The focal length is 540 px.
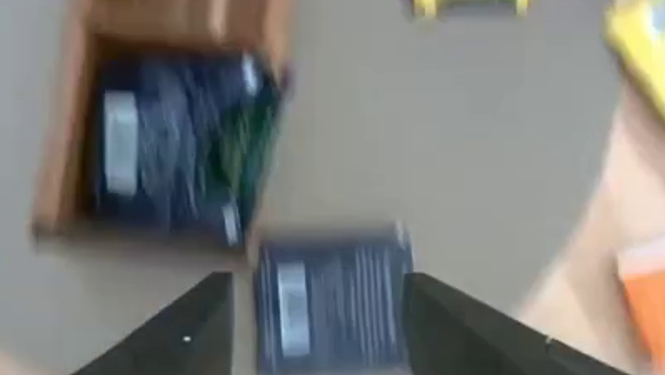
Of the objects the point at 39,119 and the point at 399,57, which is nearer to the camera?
the point at 39,119

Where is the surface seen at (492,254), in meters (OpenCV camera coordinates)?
(0.076, 0.032, 0.269)

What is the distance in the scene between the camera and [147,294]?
0.224 m

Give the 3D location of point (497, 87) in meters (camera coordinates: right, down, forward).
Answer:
(0.081, -0.049, 0.279)

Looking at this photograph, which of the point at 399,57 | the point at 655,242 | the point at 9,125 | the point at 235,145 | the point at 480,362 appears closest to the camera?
the point at 480,362

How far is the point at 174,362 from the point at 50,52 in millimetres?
204

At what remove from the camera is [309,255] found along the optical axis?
0.237 metres

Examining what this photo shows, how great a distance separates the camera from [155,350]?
68 mm

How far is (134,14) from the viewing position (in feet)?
0.748

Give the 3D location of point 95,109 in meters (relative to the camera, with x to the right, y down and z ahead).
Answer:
(-0.089, -0.029, 0.195)

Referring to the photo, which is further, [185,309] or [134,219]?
[134,219]

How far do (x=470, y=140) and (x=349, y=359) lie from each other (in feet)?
0.393

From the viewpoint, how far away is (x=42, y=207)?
0.568ft

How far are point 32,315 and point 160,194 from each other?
8.3 cm

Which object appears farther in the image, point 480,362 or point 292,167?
point 292,167

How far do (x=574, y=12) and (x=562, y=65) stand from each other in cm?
3.0

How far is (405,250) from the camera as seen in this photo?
0.253 metres

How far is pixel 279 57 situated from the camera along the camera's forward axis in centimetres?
20.0

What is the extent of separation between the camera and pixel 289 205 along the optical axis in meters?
0.244

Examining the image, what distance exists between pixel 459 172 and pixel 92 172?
16.7 centimetres

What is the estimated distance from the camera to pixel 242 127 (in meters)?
0.187

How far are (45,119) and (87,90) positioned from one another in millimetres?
42

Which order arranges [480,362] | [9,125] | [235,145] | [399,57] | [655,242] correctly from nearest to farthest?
[480,362] → [235,145] → [9,125] → [399,57] → [655,242]
